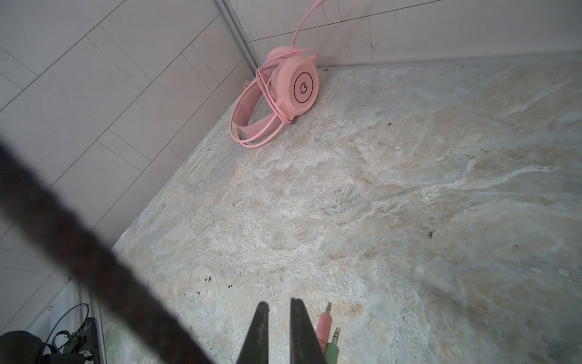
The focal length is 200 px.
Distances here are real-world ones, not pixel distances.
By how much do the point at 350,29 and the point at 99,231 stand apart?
2.574 ft

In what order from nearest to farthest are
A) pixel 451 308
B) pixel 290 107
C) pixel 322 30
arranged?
1. pixel 451 308
2. pixel 290 107
3. pixel 322 30

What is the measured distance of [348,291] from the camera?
23.9 cm

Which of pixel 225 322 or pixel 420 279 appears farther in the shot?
pixel 225 322

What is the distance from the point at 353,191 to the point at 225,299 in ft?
0.792

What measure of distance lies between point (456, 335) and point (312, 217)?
18.8 centimetres

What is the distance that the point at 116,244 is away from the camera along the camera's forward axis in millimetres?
536

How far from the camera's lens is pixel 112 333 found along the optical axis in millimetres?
383

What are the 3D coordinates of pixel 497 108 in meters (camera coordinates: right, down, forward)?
(0.281, -0.106, 0.264)

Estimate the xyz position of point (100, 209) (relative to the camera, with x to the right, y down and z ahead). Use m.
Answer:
(-0.487, 0.032, 0.554)

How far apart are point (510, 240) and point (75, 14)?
791mm

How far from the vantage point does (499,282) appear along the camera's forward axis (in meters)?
0.187

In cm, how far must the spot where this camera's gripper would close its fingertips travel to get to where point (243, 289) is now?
22.9

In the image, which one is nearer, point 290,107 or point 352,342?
point 352,342

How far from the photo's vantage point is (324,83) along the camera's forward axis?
0.468 meters

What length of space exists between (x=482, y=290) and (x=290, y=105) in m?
0.367

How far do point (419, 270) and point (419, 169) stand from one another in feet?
0.408

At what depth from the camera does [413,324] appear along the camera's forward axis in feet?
0.653

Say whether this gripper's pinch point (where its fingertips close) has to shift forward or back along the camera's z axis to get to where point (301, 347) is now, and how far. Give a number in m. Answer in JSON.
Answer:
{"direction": "back", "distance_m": 0.029}

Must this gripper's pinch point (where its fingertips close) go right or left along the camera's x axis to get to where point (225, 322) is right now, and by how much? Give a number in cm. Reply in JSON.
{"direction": "left", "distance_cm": 7.6}

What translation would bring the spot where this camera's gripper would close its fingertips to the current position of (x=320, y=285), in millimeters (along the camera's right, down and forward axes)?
(52, 54, 162)

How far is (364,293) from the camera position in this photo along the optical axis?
0.756ft

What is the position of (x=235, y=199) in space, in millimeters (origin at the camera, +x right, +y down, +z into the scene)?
(-91, 8, 411)

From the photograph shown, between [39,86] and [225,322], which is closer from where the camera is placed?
[225,322]

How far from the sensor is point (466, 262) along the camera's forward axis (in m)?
0.204

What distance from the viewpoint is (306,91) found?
0.410 m

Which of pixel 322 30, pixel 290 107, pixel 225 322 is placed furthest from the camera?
pixel 322 30
